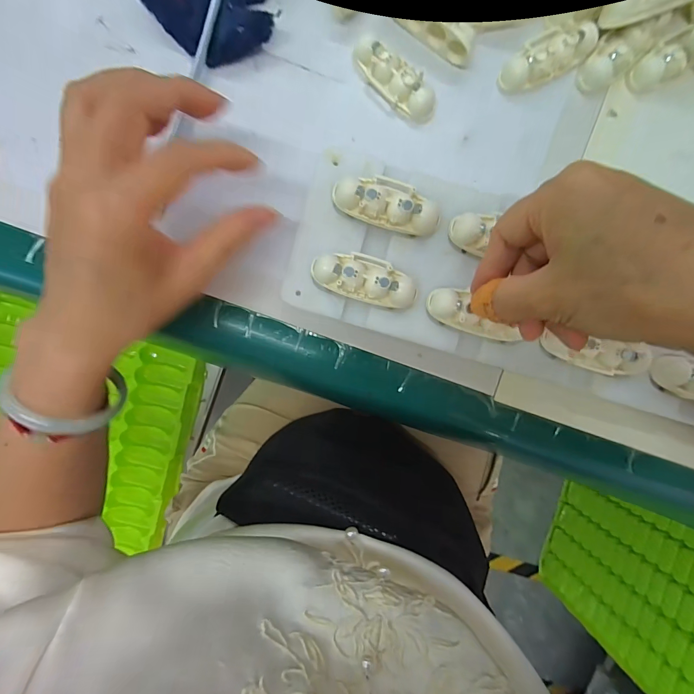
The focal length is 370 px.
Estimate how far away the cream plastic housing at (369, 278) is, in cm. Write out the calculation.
Edges: (312, 263), (416, 293)
Real size ~ 6.4 cm
Size in the image = sqrt((416 - 312)**2 + (293 - 263)**2) = 108 px
Depth = focal length * real size / size in the image = 370 * 6.4 / 108 = 21.9 cm
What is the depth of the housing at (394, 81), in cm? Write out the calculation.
Edges: (358, 42), (432, 116)
Real size ~ 6.6 cm
Size in the image = sqrt((432 - 358)**2 + (116 - 42)**2) = 105 px
Depth = focal length * real size / size in the image = 370 * 6.6 / 105 = 23.3 cm
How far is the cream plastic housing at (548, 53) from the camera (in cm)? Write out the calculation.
Edges: (497, 85), (597, 27)
Real size ~ 7.3 cm
Size in the image = sqrt((597 - 497)**2 + (85 - 27)**2) = 116 px
Depth = focal length * real size / size in the image = 370 * 7.3 / 116 = 23.3 cm
